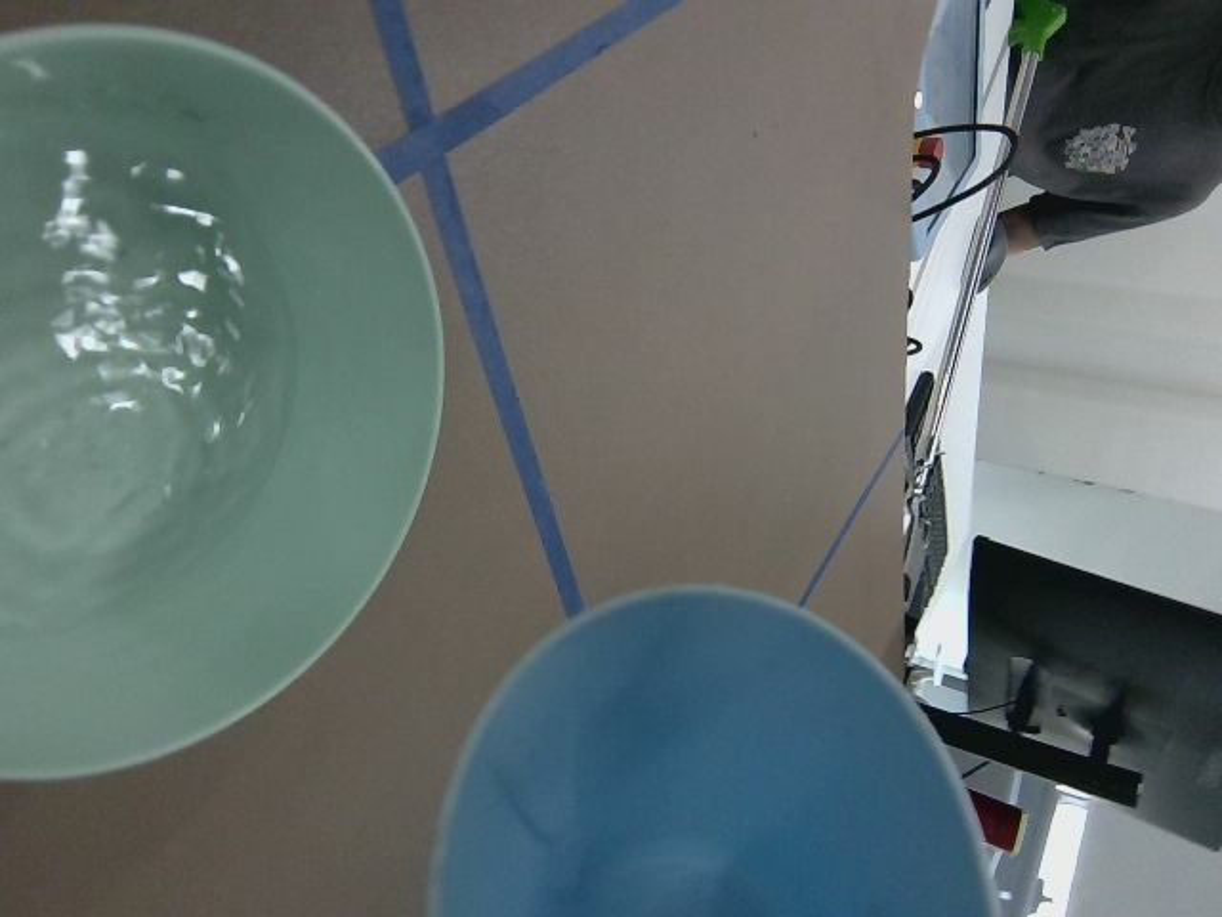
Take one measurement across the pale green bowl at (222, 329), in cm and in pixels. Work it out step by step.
True size ≈ 11.8 cm
Edge pixels: (221, 46), (221, 726)
Size in pixels = 726 - 46 = 680 px
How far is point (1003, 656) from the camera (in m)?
1.00
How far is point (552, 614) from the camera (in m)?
0.34
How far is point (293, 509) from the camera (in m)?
0.20
